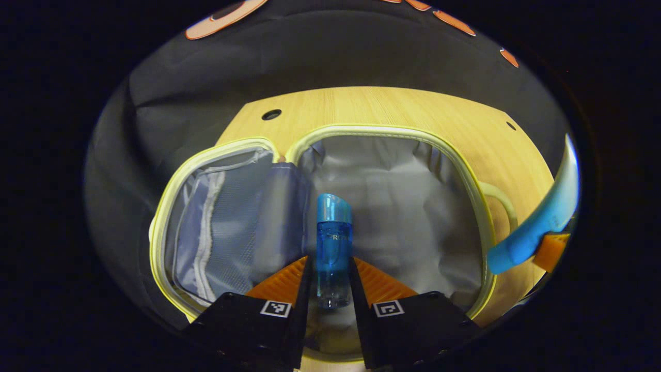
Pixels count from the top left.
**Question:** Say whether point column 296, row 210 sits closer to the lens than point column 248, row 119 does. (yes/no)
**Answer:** yes

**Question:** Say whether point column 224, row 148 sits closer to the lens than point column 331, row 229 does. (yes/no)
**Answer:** no

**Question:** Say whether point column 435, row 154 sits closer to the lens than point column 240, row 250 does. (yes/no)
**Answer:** no

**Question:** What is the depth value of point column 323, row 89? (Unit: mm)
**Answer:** 425 millimeters

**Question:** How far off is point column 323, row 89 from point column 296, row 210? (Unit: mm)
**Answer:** 454 millimeters

